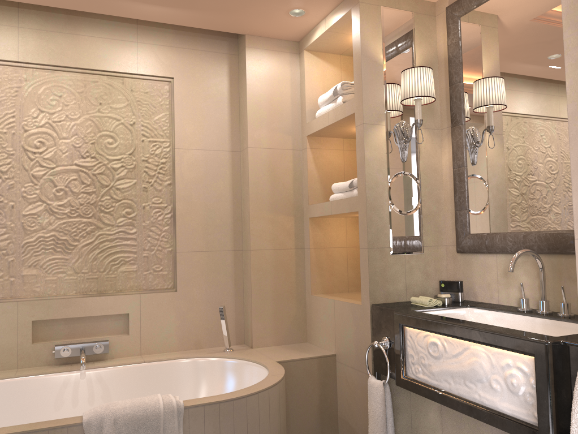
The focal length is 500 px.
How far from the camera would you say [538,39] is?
2164 mm

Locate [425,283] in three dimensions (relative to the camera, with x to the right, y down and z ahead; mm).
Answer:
(724, 355, 2670)

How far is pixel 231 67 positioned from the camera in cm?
327

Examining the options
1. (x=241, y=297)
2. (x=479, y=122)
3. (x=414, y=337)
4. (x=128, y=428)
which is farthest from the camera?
(x=241, y=297)

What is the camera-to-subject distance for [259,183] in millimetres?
3146

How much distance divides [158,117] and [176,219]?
642 mm

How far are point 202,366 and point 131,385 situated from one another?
0.40m

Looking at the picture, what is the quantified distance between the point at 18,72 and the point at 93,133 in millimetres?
499

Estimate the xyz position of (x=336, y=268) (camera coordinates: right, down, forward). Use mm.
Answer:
(305, 332, 3237)

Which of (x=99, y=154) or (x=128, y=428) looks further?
(x=99, y=154)

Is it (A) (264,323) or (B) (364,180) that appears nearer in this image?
(B) (364,180)

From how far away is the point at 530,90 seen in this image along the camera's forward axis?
221cm

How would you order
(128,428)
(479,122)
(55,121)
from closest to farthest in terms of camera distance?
(128,428), (479,122), (55,121)

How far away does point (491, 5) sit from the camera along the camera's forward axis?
241cm

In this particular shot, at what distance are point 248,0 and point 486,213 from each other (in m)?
1.68

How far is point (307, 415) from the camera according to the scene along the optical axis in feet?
9.09

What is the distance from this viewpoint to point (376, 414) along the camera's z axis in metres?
2.30

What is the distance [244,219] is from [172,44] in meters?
1.18

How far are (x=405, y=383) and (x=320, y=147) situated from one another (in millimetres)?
1610

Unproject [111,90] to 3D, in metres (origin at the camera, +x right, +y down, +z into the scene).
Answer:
(-1.06, -0.75, 3.00)

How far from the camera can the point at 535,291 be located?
2.21 metres

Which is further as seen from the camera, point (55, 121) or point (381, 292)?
point (55, 121)

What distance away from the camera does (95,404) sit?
104 inches
